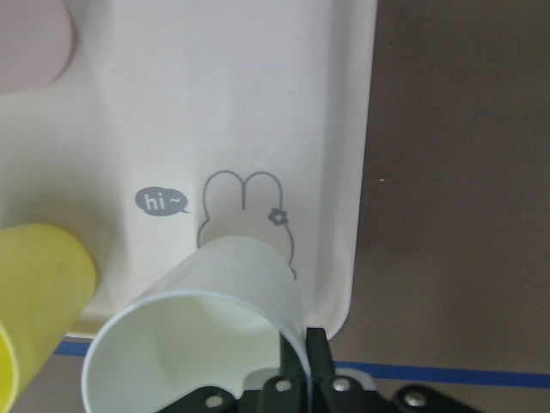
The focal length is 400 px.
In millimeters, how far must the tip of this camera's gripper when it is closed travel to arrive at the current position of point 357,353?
88

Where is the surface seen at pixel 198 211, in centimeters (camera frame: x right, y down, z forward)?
(-4.2, 0.2, 21.5)

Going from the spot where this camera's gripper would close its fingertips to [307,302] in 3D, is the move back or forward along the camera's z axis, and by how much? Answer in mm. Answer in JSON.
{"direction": "forward", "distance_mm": 66}

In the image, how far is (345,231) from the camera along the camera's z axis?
212mm

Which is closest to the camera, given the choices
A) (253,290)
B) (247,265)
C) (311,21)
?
(253,290)

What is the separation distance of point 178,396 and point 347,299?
0.099m

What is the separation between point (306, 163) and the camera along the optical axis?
0.671 feet

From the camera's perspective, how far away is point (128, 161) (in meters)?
0.210

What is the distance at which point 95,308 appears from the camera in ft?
0.771

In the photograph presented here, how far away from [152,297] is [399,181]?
0.446 ft

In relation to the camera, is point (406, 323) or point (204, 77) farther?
point (406, 323)

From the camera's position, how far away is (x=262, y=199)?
0.693ft

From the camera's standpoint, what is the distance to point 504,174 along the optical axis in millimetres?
203

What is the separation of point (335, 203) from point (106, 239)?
128mm

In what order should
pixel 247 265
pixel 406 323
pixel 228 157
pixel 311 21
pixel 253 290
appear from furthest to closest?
1. pixel 406 323
2. pixel 228 157
3. pixel 311 21
4. pixel 247 265
5. pixel 253 290

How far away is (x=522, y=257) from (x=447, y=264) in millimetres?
40

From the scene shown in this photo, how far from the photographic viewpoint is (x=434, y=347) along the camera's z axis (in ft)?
0.760

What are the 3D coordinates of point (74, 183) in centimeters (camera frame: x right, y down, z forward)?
(-10.9, -1.3, 21.4)

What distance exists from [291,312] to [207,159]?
0.313 feet

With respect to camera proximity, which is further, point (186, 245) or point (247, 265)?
point (186, 245)

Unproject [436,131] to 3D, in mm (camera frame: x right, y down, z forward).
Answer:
(79, -38, 199)

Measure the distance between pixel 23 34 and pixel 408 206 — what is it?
0.613ft

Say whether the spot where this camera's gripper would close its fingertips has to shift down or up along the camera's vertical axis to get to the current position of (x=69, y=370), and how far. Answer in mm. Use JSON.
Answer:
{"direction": "down", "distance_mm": 44}

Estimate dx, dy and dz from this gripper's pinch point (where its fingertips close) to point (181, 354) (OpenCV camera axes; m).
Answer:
(-0.056, 0.009, 0.021)

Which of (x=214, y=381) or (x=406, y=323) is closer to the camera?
(x=214, y=381)

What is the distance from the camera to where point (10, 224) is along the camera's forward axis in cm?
22.2

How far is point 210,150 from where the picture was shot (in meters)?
0.206
